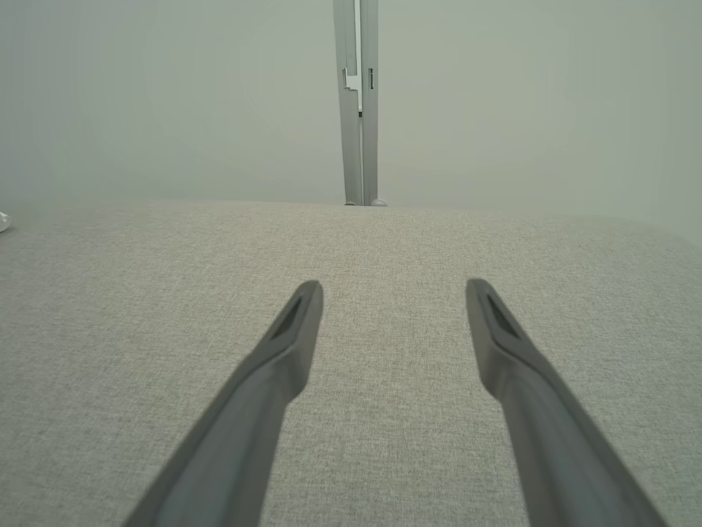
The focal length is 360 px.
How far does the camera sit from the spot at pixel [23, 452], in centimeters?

Somewhere near 19.9 centimeters.

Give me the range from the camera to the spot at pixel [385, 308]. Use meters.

0.274 meters.

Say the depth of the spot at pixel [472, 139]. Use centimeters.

Maybe 62.6 centimeters.

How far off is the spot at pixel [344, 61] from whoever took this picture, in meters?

Roughly 0.596 meters.

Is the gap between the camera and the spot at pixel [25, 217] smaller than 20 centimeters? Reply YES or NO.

NO

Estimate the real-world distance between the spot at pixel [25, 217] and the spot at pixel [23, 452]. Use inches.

I get 13.9 inches.

